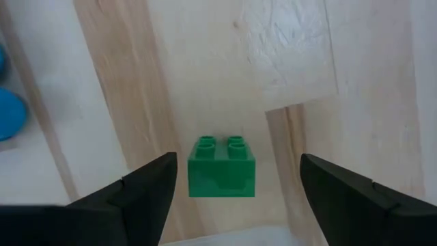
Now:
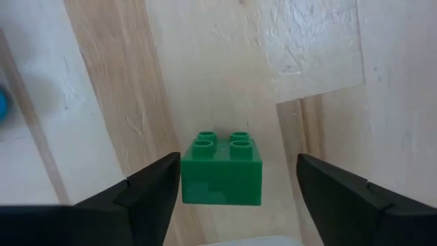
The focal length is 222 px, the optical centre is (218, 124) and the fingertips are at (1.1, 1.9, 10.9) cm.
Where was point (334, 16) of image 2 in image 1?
[312, 39]
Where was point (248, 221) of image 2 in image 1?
[244, 212]
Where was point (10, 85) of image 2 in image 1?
[28, 96]
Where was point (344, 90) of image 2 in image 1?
[321, 99]
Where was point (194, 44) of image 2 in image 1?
[196, 61]
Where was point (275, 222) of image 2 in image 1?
[267, 212]
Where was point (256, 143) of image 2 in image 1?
[250, 144]
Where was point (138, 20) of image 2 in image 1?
[147, 40]
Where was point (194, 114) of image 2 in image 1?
[195, 121]
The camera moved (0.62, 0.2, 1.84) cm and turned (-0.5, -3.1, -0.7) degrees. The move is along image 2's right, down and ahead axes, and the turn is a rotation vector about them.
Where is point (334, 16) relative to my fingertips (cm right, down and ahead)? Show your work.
Match in image 1: (312, 39)
Lens distortion: small
With the camera's turn undone = (312, 39) rotated by (0.5, 3.1, 0.7) degrees = (328, 36)
Disparity in y = 36 - 16 = 20 px
Pixels from centre = 36 - 124 = -88 px
Depth = (focal length * move down - pixels from centre * move ahead) / disparity = (222 * 0.2 - (-88) * 1.84) / 20 = (44.4 - (-161.92)) / 20 = 206.32 / 20 = 10.3 cm
Right of the camera = (x - centre x) * depth / focal length = (334 - 218) * 10.3 / 222 = 5.4 cm
Down from the camera = (y - centre y) * depth / focal length = (16 - 124) * 10.3 / 222 = -5.0 cm
From the fingertips = (right, down, depth) - fingertips = (5.4, -5.0, 10.3) - (1.1, 1.9, 10.9) = (4.3, -6.9, -0.6) cm
Would closing now pinch that exact spot? no
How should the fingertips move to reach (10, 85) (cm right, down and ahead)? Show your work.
Match in image 1: (28, 96)
Lens distortion: small
With the camera's turn undone = (28, 96) rotated by (0.5, 3.1, 0.7) degrees = (48, 93)
Disparity in x = 48 - 10 = 38 px
Pixels from centre = 48 - 218 = -170 px
Depth = (focal length * move right - pixels from centre * move ahead) / disparity = (222 * 0.62 - (-170) * 1.84) / 38 = (137.64 - (-312.8)) / 38 = 450.44 / 38 = 11.9 cm
Right of the camera ~ -11.3 cm
Down from the camera ~ -2.1 cm
From the fingertips = (right, down, depth) - fingertips = (-11.3, -2.1, 11.9) - (1.1, 1.9, 10.9) = (-12.4, -4.0, 1.0) cm
Would closing now pinch that exact spot? no
